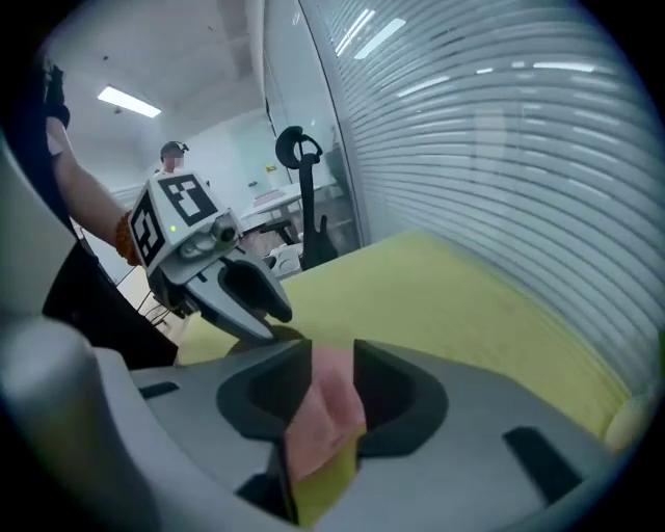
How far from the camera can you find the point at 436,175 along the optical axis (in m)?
0.27

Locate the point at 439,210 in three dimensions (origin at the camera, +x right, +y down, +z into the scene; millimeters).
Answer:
(237, -121, 302)

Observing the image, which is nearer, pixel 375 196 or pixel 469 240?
pixel 469 240

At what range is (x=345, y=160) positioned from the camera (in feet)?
1.79

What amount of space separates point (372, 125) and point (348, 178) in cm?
24.1

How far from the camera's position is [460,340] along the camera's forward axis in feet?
0.47

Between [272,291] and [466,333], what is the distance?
24.3 centimetres

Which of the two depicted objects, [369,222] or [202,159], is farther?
[202,159]

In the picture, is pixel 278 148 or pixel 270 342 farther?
pixel 278 148

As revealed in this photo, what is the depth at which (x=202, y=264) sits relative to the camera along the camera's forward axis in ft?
0.41

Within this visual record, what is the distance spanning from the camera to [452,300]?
7.44 inches

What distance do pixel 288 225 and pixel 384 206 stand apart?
85.0cm

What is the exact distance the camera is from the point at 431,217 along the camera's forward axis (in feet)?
1.09

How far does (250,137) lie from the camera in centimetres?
250.2

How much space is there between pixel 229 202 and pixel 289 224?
291.9 cm

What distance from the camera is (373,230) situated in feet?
2.17

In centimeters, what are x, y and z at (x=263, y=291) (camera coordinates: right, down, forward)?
(-8.8, 3.4, 18.8)

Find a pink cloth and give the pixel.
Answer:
[326, 410]
